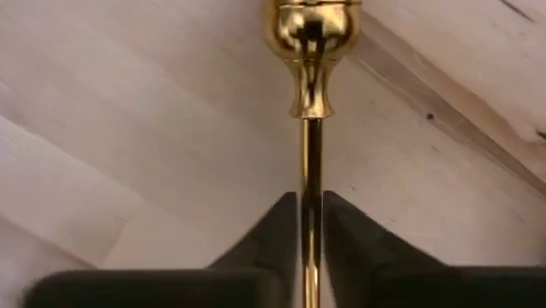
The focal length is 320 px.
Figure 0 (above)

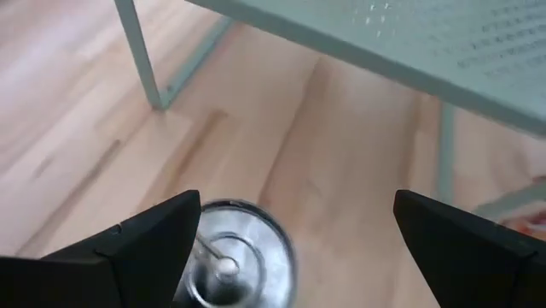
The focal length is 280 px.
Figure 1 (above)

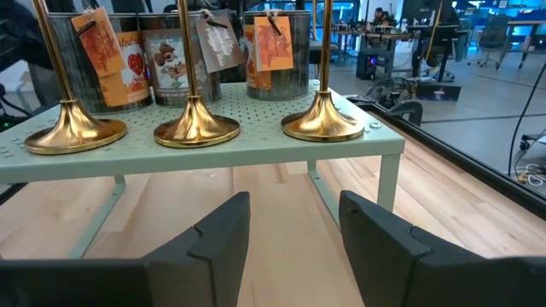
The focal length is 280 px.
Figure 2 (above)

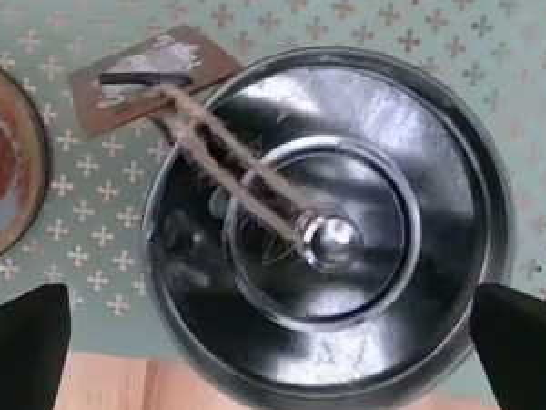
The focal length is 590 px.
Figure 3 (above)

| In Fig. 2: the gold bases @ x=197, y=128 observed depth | 19.9 centimeters. |
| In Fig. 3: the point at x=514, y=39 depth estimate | 20.6 centimeters. |
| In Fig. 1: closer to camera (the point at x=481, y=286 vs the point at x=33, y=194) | The point at x=481, y=286. |
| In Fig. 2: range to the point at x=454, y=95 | 400.5 centimeters. |
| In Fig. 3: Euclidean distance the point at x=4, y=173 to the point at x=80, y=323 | 7.2 centimeters. |
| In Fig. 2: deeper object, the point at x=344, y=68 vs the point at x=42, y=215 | The point at x=344, y=68. |
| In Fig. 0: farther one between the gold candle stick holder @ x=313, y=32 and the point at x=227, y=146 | The point at x=227, y=146. |
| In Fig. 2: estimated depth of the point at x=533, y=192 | 37.4 centimeters. |
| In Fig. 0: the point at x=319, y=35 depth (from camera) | 7.7 centimeters. |
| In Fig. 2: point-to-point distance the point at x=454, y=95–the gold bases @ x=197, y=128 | 476.7 centimeters. |
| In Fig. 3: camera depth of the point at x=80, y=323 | 20.3 centimeters. |
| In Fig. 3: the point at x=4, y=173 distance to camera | 15.2 centimeters. |
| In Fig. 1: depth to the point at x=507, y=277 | 6.2 centimeters. |
